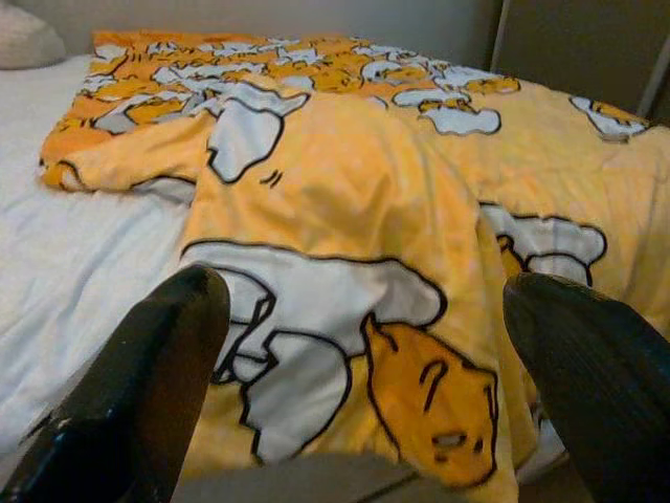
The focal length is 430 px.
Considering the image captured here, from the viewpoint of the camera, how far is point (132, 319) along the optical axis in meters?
0.072

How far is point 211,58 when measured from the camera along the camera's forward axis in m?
1.028

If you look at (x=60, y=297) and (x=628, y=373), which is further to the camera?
(x=60, y=297)

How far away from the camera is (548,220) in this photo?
0.436 meters

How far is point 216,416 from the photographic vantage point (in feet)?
1.060

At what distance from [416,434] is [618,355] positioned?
0.315m

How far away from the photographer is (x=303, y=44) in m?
1.167

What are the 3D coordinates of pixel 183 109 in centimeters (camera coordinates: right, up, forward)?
(-24.0, 21.9, 67.3)

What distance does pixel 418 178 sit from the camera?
0.360 metres

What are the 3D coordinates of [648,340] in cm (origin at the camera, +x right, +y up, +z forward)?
(4.9, -1.4, 6.6)

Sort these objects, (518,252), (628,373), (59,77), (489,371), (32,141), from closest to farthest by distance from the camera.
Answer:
(628,373) → (489,371) → (518,252) → (32,141) → (59,77)

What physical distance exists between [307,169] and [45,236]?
10.22 inches

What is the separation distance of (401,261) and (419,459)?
16.2cm

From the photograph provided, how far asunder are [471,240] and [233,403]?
225mm

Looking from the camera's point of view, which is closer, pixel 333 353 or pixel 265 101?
pixel 333 353

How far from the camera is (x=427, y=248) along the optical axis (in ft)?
1.127

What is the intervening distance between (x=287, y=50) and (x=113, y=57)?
1.387 feet

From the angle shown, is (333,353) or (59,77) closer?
(333,353)

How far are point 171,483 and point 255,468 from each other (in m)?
0.309

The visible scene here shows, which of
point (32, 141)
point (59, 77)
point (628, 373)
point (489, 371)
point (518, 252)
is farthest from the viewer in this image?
point (59, 77)

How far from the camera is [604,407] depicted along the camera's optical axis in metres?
0.069

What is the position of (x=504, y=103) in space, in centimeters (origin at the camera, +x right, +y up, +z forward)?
(27.3, 23.4, 68.4)

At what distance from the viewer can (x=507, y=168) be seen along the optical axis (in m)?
0.495
